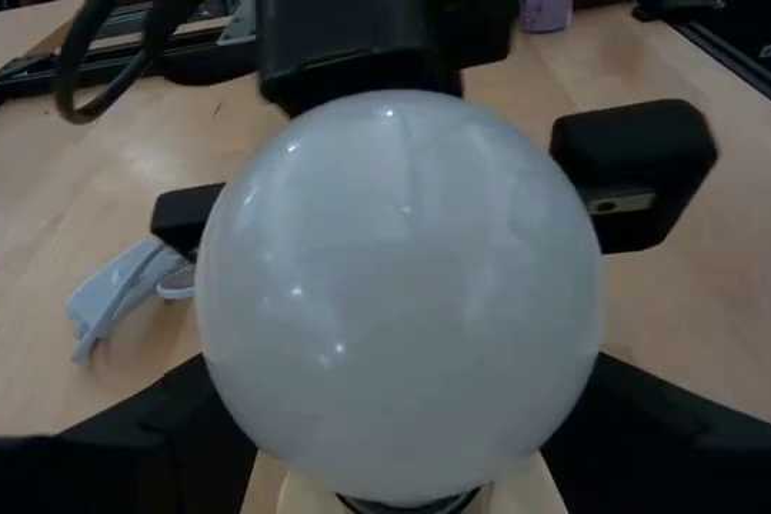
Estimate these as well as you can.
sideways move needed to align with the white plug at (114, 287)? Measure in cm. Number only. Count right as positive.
-13.8
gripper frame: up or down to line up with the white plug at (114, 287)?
down
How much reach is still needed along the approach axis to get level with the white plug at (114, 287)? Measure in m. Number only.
0.132
